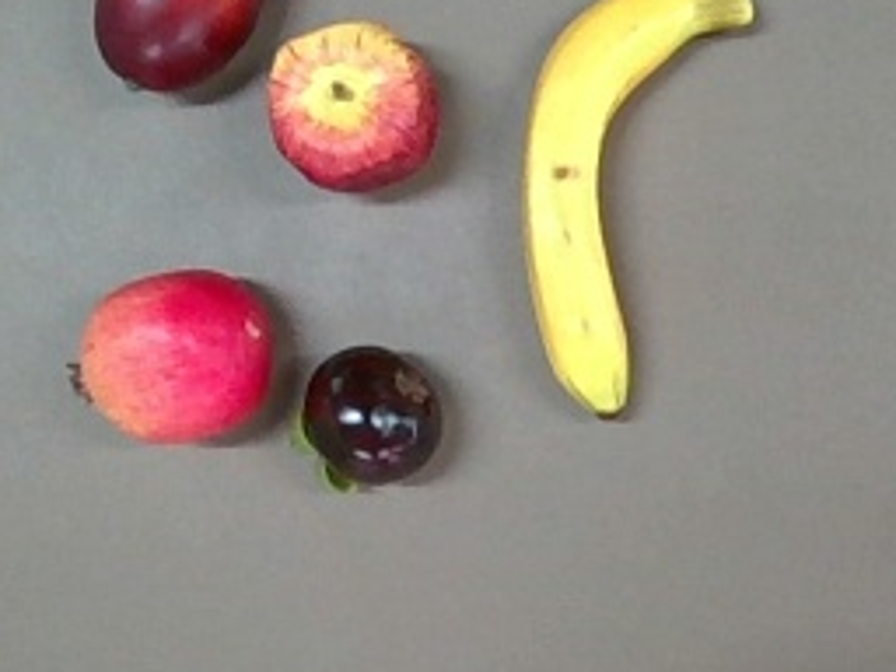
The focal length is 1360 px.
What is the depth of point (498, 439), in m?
0.624
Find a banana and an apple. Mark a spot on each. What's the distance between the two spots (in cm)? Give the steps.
Banana: at (638, 26), depth ~ 56.9 cm
Apple: at (351, 85), depth ~ 54.5 cm
Offset in the image plane ~ 12.0 cm
Depth offset = 56.9 - 54.5 = 2.4 cm
Total distance = sqrt(offset in the image plane**2 + depth offset**2) = sqrt(12.0**2 + 2.4**2) = 12.2 cm
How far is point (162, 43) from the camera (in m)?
0.561
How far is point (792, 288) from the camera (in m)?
0.612
